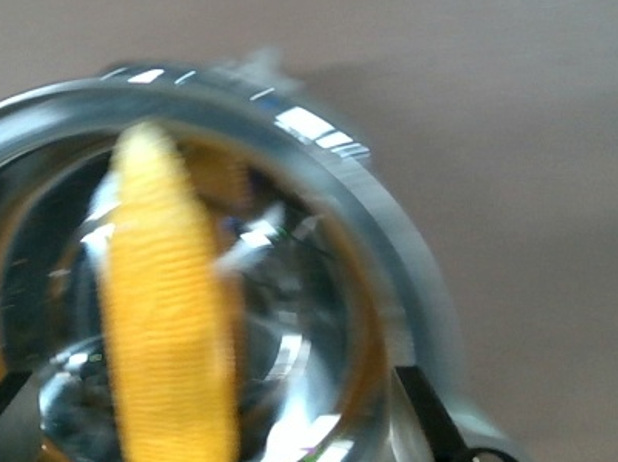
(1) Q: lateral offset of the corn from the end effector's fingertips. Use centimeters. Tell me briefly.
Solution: Best guess: 1.9 centimeters to the left.
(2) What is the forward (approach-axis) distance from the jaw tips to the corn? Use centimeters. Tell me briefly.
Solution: About 3.2 centimeters, forward only.
